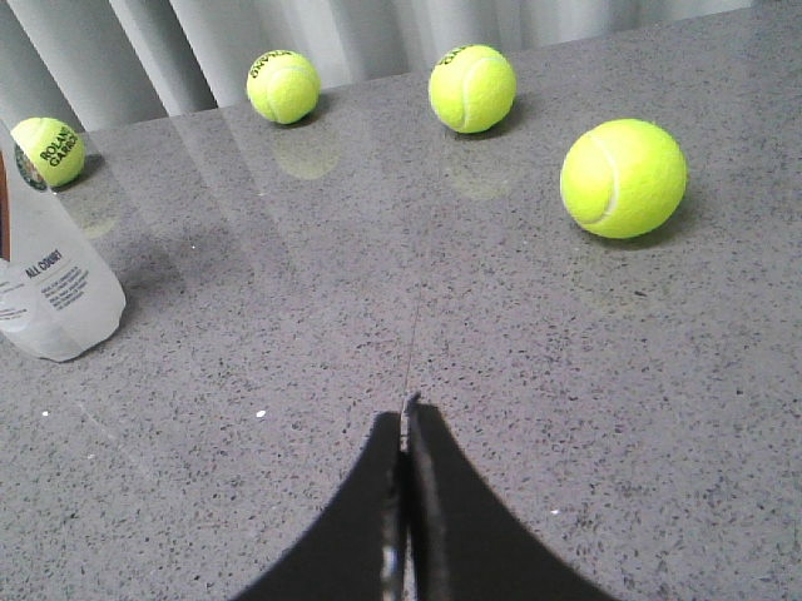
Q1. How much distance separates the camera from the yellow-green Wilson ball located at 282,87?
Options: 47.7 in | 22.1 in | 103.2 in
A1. 22.1 in

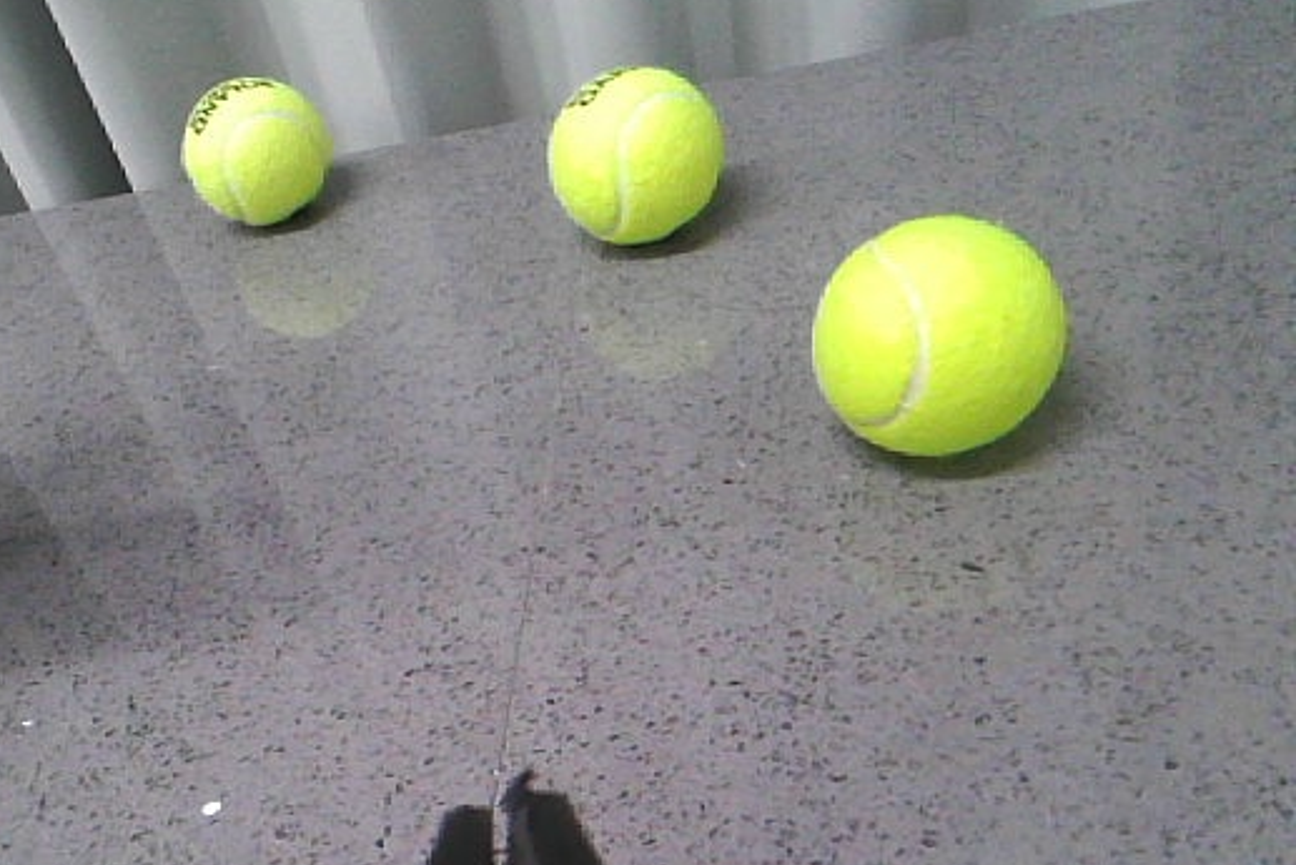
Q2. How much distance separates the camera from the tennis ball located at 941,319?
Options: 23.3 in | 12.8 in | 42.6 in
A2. 12.8 in

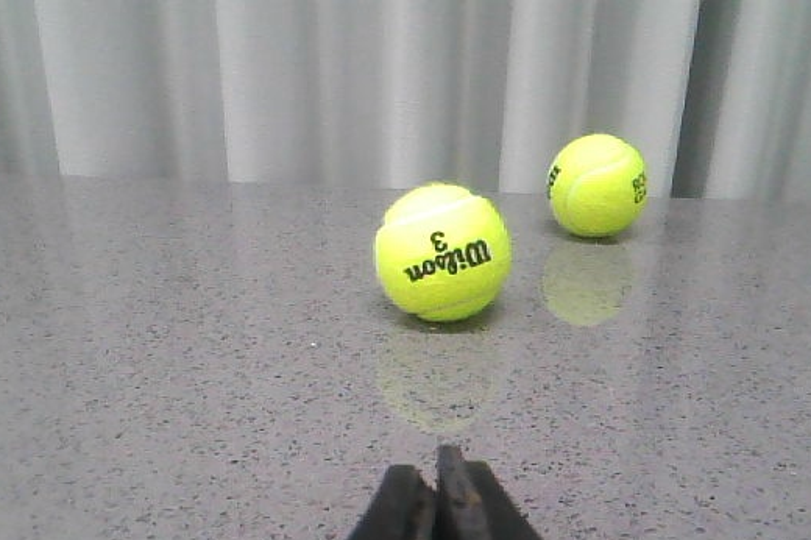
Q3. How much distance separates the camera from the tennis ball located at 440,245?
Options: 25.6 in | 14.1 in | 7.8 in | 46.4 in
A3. 14.1 in

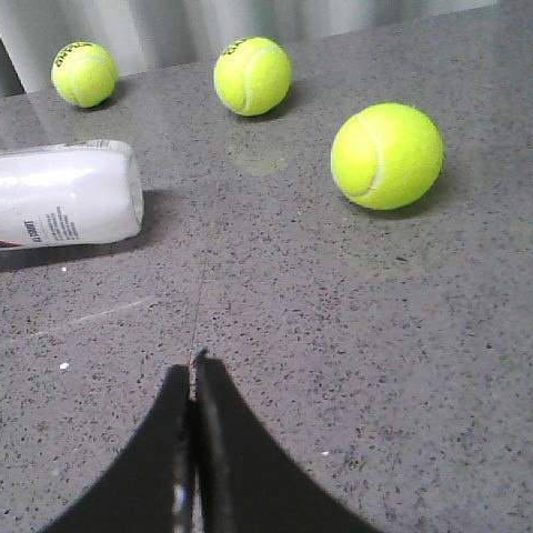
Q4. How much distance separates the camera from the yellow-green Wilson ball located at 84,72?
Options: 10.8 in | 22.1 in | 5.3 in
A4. 22.1 in

